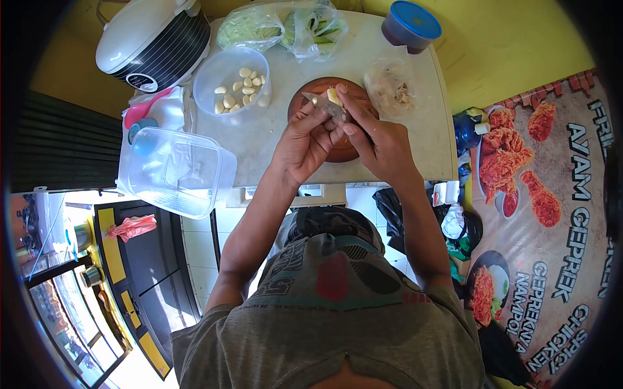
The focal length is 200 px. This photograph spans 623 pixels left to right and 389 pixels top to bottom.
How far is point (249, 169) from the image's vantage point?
1.320 feet

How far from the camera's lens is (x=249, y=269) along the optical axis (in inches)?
12.48

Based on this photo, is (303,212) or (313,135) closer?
(313,135)

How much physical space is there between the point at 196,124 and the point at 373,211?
3.976ft

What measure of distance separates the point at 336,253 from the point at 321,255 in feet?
0.09

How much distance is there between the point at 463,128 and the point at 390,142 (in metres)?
1.41

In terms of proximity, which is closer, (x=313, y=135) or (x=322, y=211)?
(x=313, y=135)

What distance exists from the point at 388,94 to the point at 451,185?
122.6cm

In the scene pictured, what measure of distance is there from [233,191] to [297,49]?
329mm

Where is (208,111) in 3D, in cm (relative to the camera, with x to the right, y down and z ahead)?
(-22.9, -17.1, 35.6)

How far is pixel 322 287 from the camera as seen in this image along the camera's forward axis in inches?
8.65

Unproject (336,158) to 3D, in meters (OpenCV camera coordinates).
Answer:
(0.043, -0.070, 0.411)

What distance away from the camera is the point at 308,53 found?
1.057 ft

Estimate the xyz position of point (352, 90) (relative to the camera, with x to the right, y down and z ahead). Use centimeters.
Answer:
(7.9, -21.5, 38.0)

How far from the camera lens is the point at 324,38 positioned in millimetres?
369

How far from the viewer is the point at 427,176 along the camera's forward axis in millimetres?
435

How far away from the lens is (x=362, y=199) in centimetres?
128.8

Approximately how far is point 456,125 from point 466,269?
1.15 meters

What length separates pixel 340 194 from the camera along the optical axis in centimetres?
44.2

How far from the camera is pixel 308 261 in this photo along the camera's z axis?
0.29 metres
